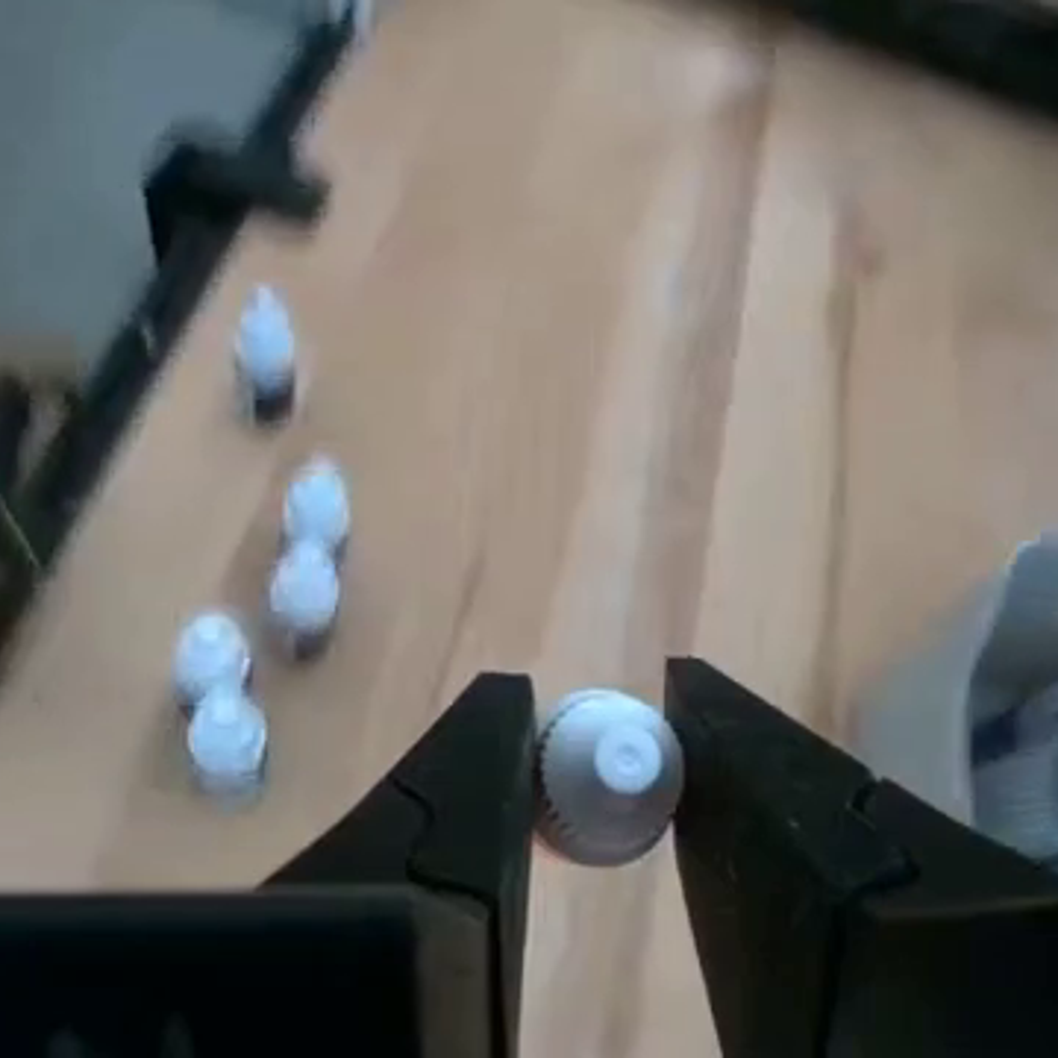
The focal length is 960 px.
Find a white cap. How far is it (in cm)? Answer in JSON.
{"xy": [606, 774], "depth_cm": 8.9}
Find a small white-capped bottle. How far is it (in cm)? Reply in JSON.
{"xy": [307, 586], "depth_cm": 24.0}
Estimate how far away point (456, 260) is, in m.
0.356
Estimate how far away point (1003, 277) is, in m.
0.423
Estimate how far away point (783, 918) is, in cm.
6.7
